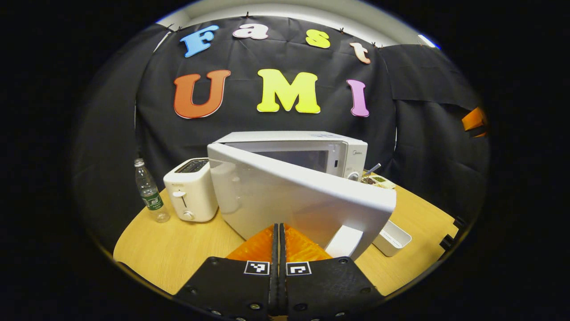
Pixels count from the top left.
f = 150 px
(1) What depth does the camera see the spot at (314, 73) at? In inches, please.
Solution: 25.9 in
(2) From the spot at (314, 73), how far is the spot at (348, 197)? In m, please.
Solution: 0.839 m
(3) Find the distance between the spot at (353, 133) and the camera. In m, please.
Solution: 0.779 m
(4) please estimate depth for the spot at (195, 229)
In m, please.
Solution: 0.287 m
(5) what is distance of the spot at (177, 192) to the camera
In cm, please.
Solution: 26.8 cm
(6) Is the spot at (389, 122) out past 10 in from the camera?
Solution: yes
